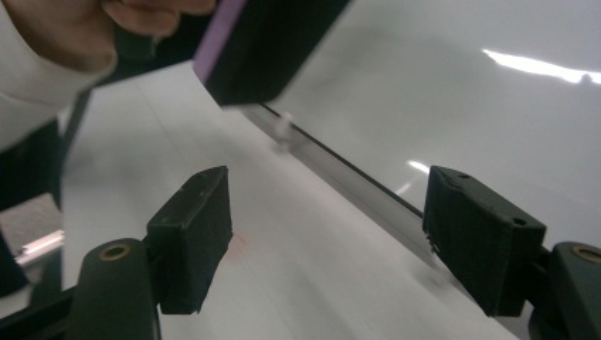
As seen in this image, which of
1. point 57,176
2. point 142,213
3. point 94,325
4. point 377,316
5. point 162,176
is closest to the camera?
point 94,325

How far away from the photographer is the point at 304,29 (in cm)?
14.4

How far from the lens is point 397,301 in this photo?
0.169 meters

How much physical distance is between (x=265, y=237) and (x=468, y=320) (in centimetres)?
12.8

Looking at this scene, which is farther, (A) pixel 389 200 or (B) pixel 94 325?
(A) pixel 389 200

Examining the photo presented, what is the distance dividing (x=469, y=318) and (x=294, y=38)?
0.545ft

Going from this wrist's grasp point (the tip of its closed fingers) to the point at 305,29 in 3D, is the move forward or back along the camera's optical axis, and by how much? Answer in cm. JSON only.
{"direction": "forward", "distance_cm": 3.2}

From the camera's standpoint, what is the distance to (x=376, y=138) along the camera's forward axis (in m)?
0.208

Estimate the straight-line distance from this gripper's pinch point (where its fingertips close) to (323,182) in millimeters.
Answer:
137

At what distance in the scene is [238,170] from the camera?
0.898ft

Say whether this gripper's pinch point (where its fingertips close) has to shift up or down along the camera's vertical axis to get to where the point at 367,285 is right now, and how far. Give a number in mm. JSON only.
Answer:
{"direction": "down", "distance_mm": 61}

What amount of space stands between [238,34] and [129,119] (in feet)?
0.964

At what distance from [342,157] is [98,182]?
0.228 m

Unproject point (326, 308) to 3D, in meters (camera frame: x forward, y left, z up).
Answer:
(0.171, -0.015, -0.077)

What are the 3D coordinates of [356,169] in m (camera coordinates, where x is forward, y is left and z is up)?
(0.215, -0.039, 0.000)

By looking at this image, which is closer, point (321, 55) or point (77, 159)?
point (321, 55)

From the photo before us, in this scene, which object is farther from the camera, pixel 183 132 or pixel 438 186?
pixel 183 132

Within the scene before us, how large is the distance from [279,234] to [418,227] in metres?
0.093

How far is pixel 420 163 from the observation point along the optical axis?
18.3cm

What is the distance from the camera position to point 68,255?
8.74 inches

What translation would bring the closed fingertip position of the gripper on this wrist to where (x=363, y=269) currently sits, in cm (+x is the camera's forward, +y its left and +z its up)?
(7.3, -3.0, -5.4)

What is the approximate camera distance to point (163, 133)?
340mm

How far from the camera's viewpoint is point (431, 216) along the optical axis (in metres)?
0.095

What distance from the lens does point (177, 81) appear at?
449mm

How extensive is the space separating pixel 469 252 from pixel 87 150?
1.223 feet

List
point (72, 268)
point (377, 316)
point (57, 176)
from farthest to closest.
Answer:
point (57, 176)
point (72, 268)
point (377, 316)

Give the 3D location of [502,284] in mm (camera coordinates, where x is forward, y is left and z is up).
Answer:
(69, -46, -26)
